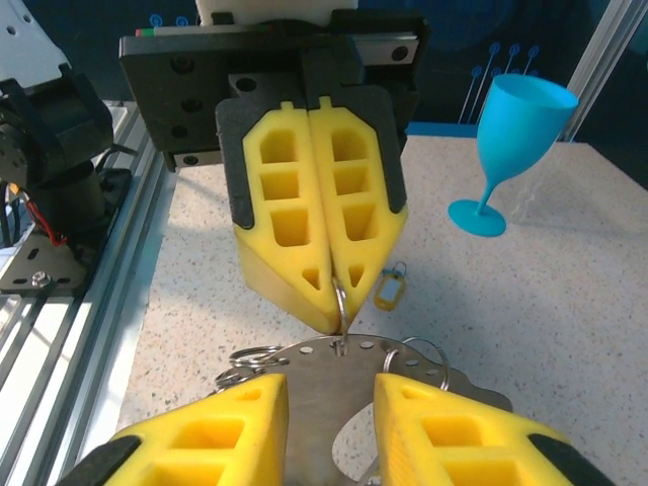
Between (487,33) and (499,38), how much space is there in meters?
0.025

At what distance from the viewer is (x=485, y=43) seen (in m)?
0.654

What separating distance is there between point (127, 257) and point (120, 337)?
9.8 centimetres

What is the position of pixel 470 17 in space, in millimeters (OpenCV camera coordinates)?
(230, -365, 624)

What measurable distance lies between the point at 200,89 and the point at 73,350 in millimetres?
278

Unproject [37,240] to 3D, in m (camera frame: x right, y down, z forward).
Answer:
(-0.281, -0.006, 0.383)

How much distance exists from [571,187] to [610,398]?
0.367 meters

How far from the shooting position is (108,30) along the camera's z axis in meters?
0.570

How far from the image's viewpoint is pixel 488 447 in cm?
6.0

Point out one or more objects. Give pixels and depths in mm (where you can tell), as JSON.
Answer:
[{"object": "flat steel plate", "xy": [305, 362]}, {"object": "yellow tag", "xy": [390, 289], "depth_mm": 398}, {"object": "keyring", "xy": [341, 302]}]

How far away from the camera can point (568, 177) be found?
24.41 inches

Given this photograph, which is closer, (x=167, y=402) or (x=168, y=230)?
(x=167, y=402)

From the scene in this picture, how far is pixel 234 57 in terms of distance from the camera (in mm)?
119

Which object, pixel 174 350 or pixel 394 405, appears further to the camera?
pixel 174 350

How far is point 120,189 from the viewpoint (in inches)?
18.08

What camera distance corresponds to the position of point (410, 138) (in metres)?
0.660

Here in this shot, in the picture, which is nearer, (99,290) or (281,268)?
(281,268)

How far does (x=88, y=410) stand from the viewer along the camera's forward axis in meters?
0.283
